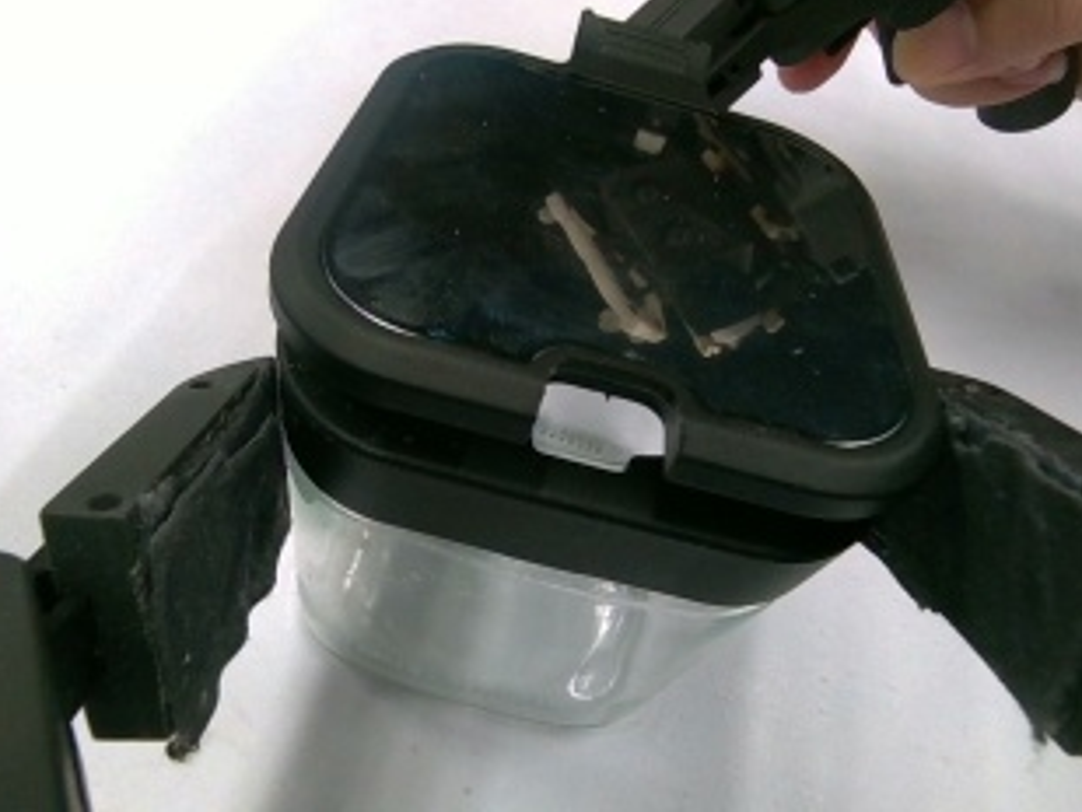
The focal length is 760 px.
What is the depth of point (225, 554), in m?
0.081
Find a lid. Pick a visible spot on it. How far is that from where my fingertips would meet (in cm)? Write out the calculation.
Where the fingertips would meet: pixel (568, 405), depth ≈ 11.2 cm
Lid: pixel (558, 232), depth ≈ 8.3 cm
Forward = object depth - fingertip depth = 8.3 - 11.2 = -2.9 cm
Right of the fingertips ≈ -0.4 cm
Down from the fingertips ≈ -1.9 cm
Straight-line distance = √(forward² + right² + down²) = √((-2.9)² + (-0.4)² + (-1.9)²) = 3.5 cm
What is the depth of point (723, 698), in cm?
15.4
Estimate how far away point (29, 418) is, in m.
0.164
